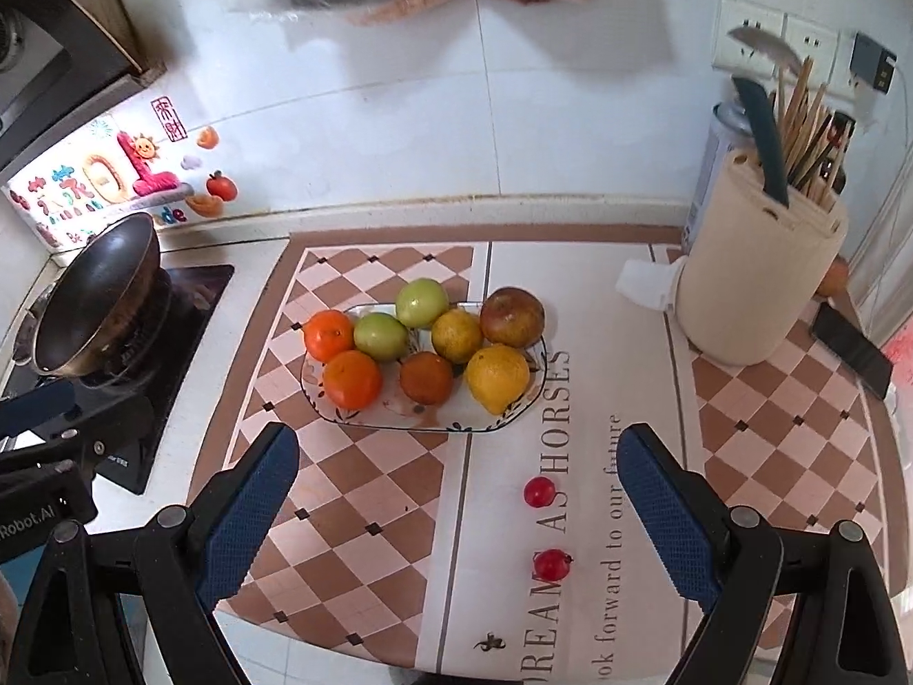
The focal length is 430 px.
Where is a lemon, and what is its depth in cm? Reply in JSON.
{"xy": [497, 377], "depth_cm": 39.3}
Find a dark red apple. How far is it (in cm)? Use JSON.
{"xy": [513, 315], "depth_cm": 41.2}
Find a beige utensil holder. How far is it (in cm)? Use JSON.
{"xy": [759, 283], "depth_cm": 32.5}
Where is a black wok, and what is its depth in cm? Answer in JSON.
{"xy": [98, 304], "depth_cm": 55.3}
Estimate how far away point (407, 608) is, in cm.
32.3
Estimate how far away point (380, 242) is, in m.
0.62
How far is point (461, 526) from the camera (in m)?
0.37
